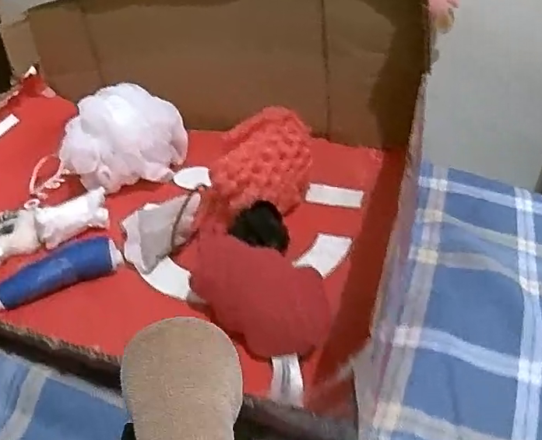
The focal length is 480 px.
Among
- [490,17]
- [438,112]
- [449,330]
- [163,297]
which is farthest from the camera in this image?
[438,112]

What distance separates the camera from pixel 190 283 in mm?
233

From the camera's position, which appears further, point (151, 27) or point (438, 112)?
point (438, 112)

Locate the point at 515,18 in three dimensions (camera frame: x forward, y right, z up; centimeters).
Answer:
(100.8, 61.4, 51.9)

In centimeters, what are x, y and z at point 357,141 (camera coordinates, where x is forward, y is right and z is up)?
(37.3, 6.8, 6.3)

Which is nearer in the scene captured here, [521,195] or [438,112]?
[521,195]

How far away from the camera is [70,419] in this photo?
0.602 ft

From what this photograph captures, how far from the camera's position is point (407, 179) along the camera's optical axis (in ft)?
0.636

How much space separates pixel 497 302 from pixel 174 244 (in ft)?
0.602

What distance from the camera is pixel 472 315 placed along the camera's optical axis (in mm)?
231

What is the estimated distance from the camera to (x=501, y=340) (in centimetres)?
21.6

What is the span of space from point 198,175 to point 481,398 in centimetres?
24.6

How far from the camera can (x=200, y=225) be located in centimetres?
29.0

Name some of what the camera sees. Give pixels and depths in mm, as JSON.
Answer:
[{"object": "tan sponge", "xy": [181, 410], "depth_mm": 94}]

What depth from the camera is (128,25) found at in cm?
37.7

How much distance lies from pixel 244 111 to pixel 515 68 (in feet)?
3.278

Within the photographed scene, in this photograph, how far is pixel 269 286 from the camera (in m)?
0.210

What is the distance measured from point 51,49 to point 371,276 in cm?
36.2
